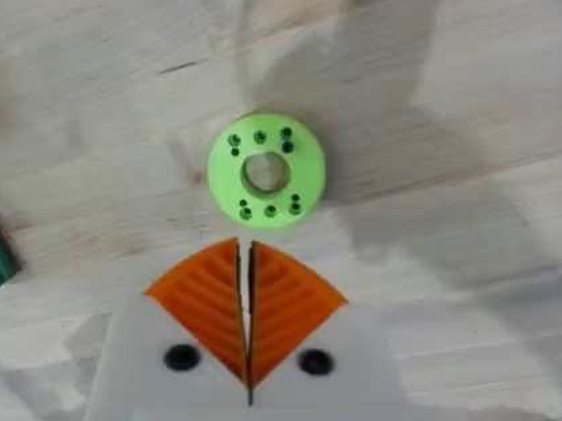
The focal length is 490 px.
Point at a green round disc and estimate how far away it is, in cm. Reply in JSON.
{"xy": [264, 134], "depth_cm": 36.0}
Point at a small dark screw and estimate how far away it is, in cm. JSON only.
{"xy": [181, 355], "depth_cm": 12.1}
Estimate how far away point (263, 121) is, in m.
0.35
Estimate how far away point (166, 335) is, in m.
0.13
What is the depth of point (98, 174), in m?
0.41
